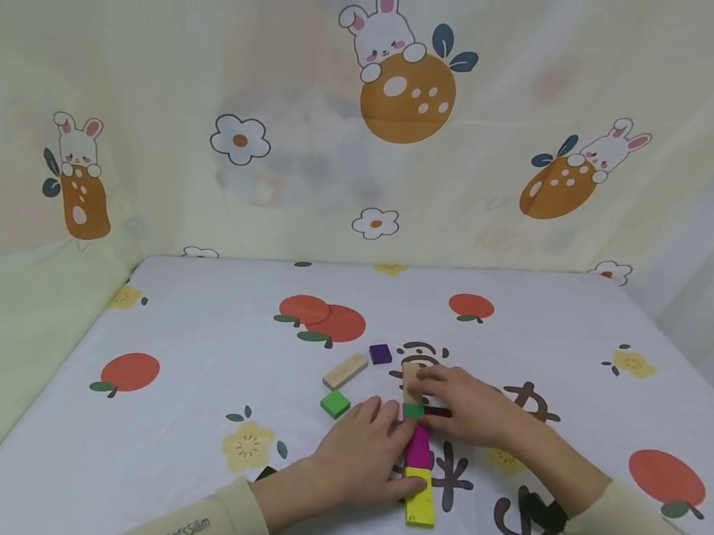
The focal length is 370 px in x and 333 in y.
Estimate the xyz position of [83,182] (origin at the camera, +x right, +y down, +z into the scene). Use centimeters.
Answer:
(-42.4, -14.7, 54.5)

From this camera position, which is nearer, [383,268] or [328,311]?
[328,311]

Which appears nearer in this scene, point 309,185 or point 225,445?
point 225,445

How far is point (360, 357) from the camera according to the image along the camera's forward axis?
582 millimetres

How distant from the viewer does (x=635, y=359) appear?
0.638m

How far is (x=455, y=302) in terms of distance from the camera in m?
0.718

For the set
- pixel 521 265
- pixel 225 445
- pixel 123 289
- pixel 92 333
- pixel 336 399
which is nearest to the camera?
pixel 225 445

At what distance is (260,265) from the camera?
0.763 metres

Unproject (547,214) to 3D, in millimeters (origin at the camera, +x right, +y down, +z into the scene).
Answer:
(361, -113, 716)

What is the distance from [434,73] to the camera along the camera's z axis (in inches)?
19.43

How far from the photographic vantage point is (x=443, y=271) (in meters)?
0.793

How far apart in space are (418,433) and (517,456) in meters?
0.126

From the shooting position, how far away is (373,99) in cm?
52.6

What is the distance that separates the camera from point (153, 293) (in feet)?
2.192

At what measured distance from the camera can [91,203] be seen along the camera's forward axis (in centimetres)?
55.6

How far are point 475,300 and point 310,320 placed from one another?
0.323m

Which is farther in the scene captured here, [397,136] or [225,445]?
[397,136]

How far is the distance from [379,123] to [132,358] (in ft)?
1.810

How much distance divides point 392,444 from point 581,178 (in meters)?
0.581

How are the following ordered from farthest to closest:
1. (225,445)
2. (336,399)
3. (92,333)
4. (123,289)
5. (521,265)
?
(521,265) > (123,289) > (92,333) > (336,399) > (225,445)

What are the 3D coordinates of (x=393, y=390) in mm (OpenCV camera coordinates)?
(53, 201, 539)

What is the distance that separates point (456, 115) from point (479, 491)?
1.808 ft

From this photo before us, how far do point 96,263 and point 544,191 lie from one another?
2.589ft
